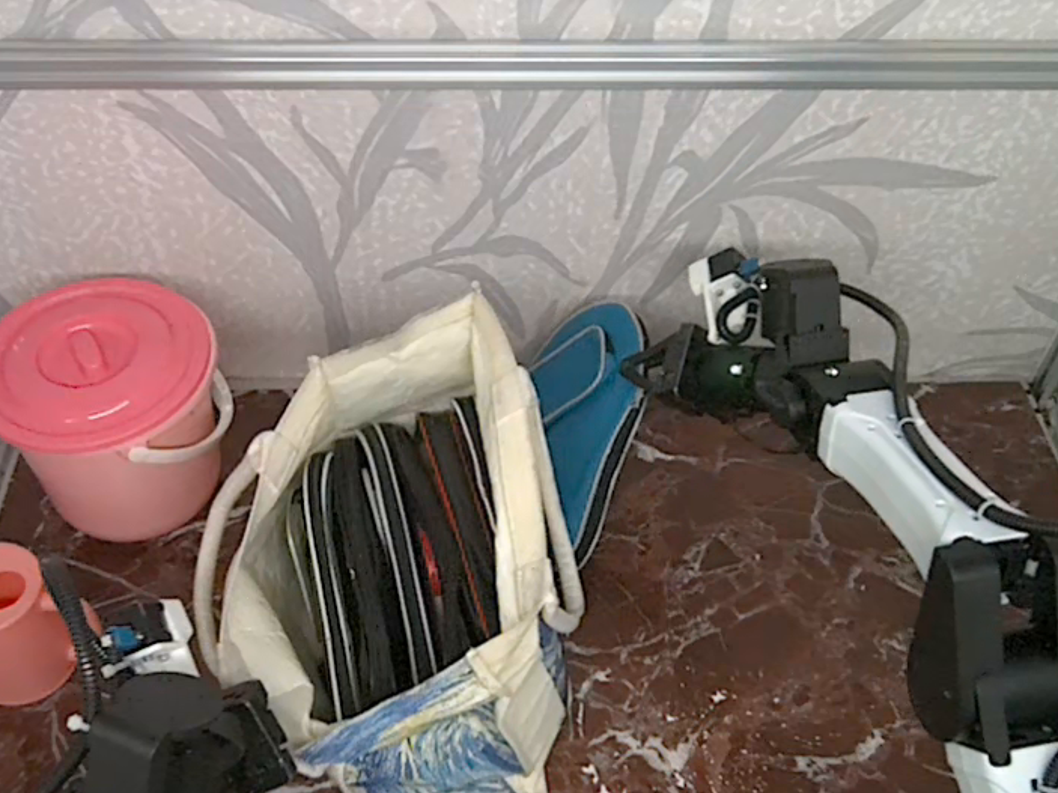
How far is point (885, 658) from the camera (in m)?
1.02
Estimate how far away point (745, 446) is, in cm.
118.4
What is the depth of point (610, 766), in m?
0.95
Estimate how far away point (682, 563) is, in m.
1.08
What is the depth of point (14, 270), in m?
1.15
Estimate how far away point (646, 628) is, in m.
1.04
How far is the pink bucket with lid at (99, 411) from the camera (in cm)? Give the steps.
True size ≈ 24.6 cm
Edge pixels: (99, 283), (99, 539)
Size in pixels = 539 − 283 = 256 px
Focal length ≈ 1110 px
Distance = focal length × true size ÷ size in pixels = 1110 × 24.6 ÷ 256 = 106.7 cm
